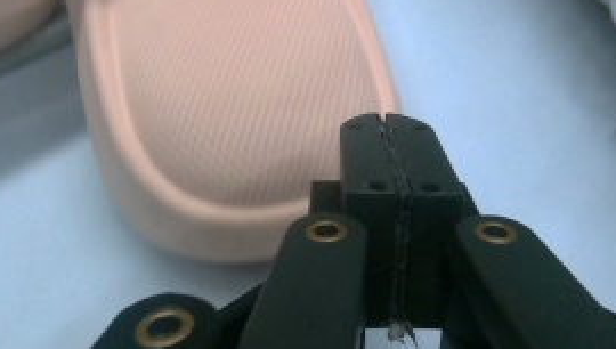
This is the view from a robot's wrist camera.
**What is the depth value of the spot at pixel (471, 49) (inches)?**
7.5 inches

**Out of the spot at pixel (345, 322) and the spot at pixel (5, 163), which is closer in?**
the spot at pixel (345, 322)

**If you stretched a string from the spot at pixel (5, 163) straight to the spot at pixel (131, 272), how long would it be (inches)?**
2.3 inches

